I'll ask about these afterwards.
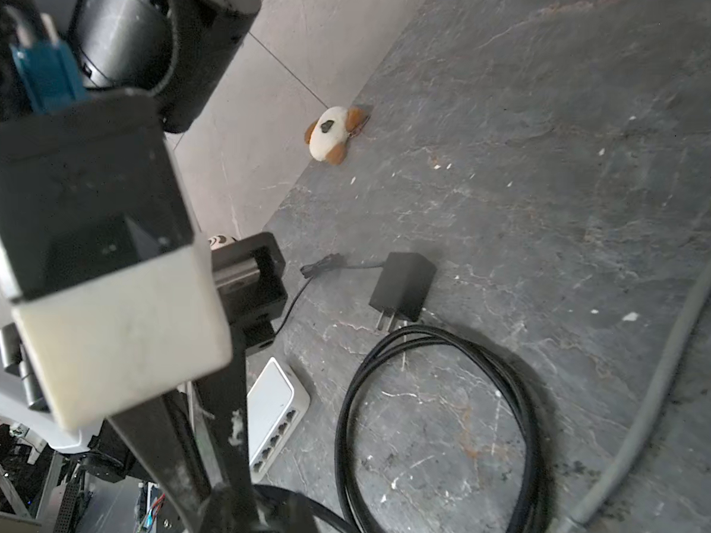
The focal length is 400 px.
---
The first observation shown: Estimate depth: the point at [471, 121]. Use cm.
42.0
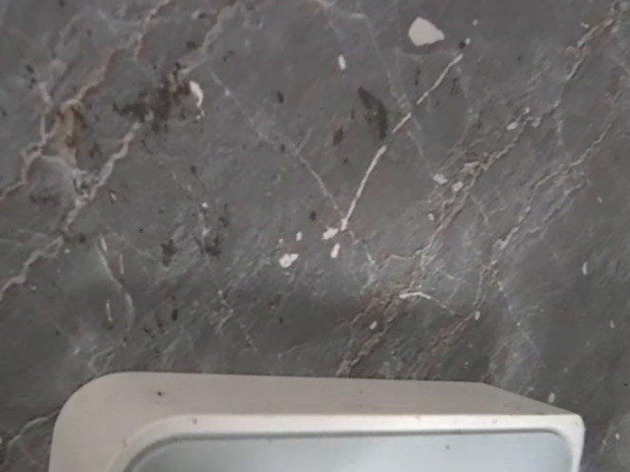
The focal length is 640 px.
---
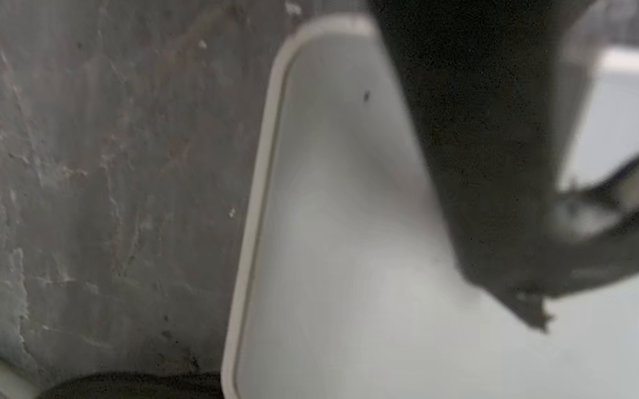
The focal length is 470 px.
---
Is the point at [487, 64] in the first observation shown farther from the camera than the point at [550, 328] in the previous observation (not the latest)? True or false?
True
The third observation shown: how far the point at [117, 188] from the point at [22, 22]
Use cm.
5.0
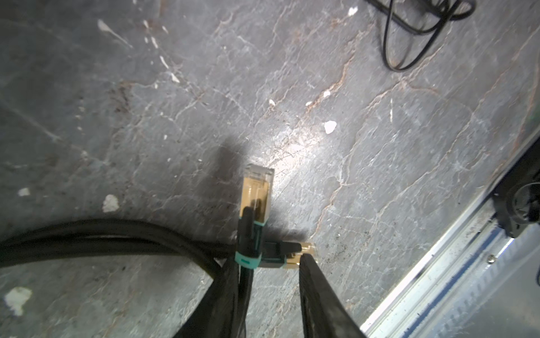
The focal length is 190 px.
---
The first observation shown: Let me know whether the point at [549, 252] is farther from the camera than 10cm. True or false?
True
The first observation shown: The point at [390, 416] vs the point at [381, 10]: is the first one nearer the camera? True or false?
True
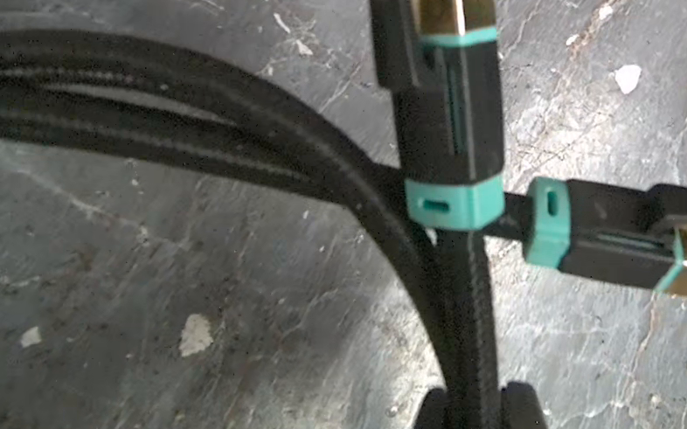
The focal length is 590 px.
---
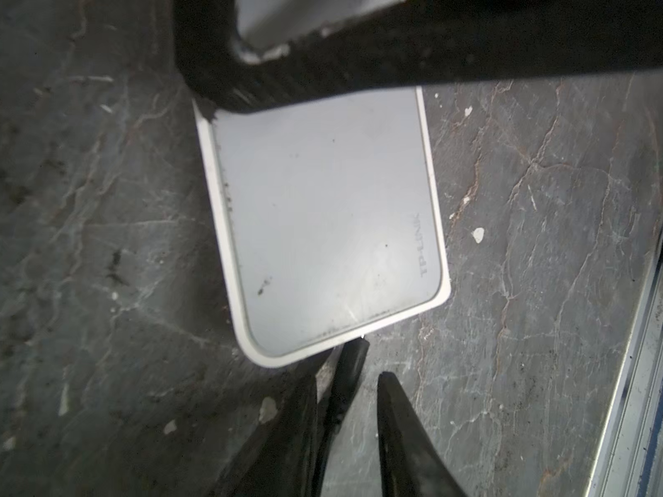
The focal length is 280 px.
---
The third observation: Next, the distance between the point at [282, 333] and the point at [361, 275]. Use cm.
1.8
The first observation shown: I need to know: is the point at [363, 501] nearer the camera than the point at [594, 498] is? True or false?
False
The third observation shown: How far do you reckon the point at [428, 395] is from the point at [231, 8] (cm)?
8.5
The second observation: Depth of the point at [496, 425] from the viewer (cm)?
12.4
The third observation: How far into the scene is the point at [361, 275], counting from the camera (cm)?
7.6
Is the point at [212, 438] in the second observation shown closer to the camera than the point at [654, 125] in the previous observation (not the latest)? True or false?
True
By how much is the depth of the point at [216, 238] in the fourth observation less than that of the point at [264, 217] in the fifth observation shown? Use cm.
3.0
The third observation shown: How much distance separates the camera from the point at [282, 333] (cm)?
8.1
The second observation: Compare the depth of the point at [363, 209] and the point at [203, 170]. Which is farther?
point at [363, 209]
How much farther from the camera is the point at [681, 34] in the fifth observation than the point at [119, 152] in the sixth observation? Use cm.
5.7
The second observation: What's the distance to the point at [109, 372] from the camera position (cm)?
9.9
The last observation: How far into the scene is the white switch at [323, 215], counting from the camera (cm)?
8.0
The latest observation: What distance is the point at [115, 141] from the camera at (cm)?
7.9
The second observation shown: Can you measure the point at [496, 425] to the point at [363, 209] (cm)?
4.4
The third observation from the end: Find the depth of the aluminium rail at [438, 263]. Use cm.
17.8
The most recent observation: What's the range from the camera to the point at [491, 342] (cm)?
13.4
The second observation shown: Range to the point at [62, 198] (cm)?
9.3
